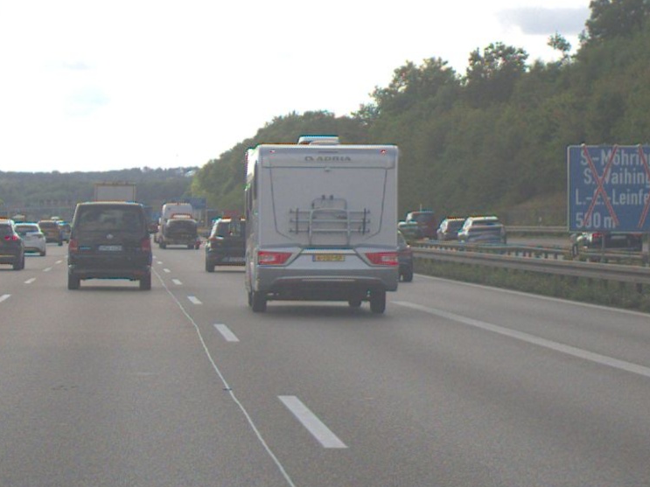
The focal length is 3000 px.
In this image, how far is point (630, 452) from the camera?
65.2ft

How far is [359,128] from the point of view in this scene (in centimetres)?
4876

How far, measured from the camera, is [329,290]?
48.7 m

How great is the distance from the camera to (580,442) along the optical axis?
20675mm

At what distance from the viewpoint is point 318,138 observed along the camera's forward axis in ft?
155

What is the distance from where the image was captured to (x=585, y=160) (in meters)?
69.9

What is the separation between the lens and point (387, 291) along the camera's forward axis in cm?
4904
